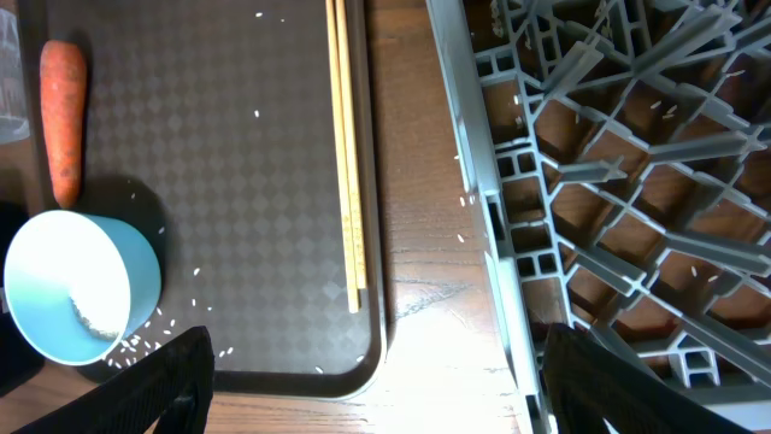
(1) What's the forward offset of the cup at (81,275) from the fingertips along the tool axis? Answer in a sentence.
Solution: The forward distance from the fingertips along the gripper's pointing direction to the cup at (81,275) is 21.1 cm.
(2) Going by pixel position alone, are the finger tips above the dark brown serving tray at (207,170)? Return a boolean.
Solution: False.
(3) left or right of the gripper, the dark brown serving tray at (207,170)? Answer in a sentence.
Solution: To center on the dark brown serving tray at (207,170), the arm must translate left.
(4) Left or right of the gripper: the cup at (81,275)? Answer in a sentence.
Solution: Relative to my fingers, the cup at (81,275) is on my left.
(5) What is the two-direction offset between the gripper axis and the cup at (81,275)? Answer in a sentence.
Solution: The alignment correction needed for the cup at (81,275) in the gripper frame is 26.3 cm to the left and 11.7 cm down.
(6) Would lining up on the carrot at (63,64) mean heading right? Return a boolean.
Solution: False
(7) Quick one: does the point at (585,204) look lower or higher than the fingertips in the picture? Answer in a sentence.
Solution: The point at (585,204) is higher in the picture.
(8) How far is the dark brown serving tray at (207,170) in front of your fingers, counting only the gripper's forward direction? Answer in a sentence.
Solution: In the pointing direction, the distance still to close between the jaws and the dark brown serving tray at (207,170) is 22.7 cm.
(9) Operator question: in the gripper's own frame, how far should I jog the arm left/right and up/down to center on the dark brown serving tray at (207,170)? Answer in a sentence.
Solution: To center the dark brown serving tray at (207,170) on the tool axis, the gripper moves 14.2 cm to the left and 2.7 cm down.
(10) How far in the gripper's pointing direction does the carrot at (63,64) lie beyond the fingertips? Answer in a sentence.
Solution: Along the gripper's pointing direction, the carrot at (63,64) lies ahead of the fingertips by 25.7 cm.
